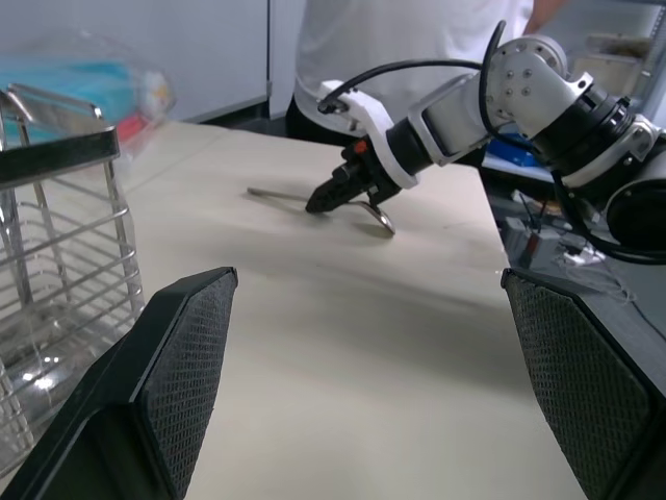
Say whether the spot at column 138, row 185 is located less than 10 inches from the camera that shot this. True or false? false
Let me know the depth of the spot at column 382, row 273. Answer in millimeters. ~340 millimeters
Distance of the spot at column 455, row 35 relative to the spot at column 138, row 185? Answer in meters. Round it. ~0.53 meters
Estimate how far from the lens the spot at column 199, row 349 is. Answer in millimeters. ~76 millimeters
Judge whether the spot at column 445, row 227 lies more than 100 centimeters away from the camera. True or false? false
